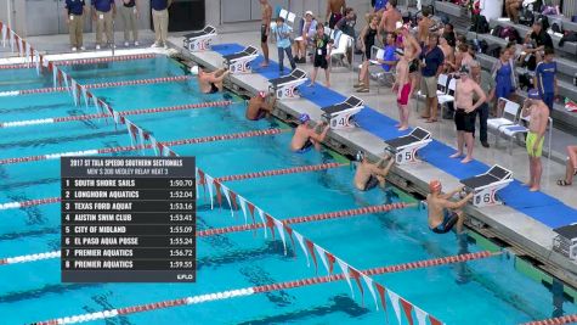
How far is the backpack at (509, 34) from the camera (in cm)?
2239.1
